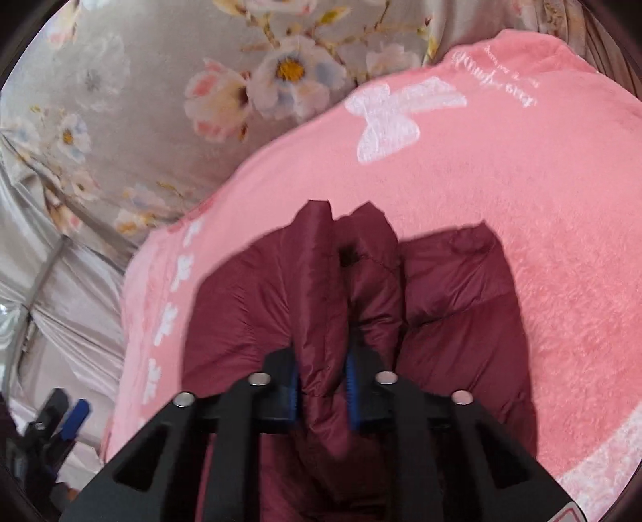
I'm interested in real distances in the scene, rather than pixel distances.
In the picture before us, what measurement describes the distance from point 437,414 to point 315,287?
6.7 cm

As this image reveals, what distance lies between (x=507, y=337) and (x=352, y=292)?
98 millimetres

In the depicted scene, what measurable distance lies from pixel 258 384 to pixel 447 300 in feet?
0.377

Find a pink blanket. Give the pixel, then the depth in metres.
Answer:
(522, 181), 0.169 metres

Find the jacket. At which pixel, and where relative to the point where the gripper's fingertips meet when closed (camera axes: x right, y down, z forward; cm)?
(441, 305), offset (7.0, -1.5, 0.6)

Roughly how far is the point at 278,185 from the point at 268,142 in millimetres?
212

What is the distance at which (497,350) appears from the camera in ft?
0.361

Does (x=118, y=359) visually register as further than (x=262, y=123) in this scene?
Yes

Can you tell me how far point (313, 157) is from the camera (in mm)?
423

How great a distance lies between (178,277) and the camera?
23.07 inches

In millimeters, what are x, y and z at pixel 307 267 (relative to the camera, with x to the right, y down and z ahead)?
(-6, -1, 105)

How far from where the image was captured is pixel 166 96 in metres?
0.366

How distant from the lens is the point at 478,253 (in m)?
0.136

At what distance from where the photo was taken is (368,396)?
2.83 inches

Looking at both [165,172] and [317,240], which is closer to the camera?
[317,240]

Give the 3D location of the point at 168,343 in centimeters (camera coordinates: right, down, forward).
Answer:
(-33.0, 15.9, 44.3)

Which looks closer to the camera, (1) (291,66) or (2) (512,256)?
(2) (512,256)

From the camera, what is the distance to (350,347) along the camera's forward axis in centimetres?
9.8

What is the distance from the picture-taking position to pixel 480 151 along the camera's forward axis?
0.705ft
